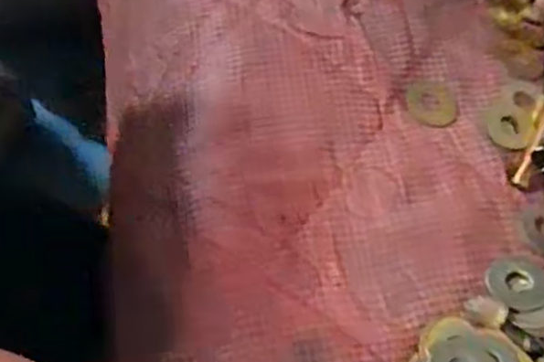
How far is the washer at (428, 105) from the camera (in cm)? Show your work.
Edge pixels: (405, 105), (458, 105)
Physical size ~ 2.5 cm
Size in pixels = 458 - 405 = 53 px
Focal length ~ 690 px
Depth = focal length * physical size / size in pixels = 690 * 2.5 / 53 = 32.5 cm
